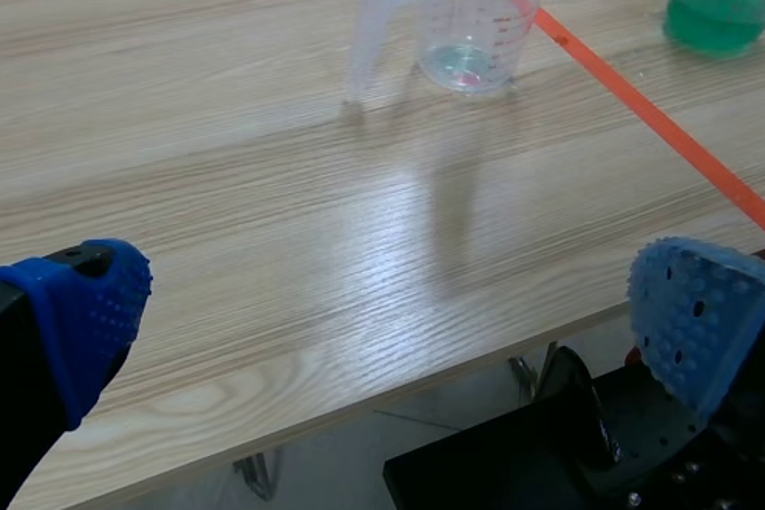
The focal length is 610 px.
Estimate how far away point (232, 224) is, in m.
0.36
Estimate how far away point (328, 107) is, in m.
0.43
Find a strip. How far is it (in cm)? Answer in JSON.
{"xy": [693, 152], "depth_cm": 40.7}
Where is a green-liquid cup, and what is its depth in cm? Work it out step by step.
Location: (716, 17)
Endpoints: (670, 1), (762, 32)
Apparent size = √((762 − 670)² + (32 − 1)²) = 97 px
Actual size ≈ 7.2 cm
Depth = focal length × actual size / apparent size = 610 × 7.2 / 97 = 45.3 cm
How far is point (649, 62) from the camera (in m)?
0.47
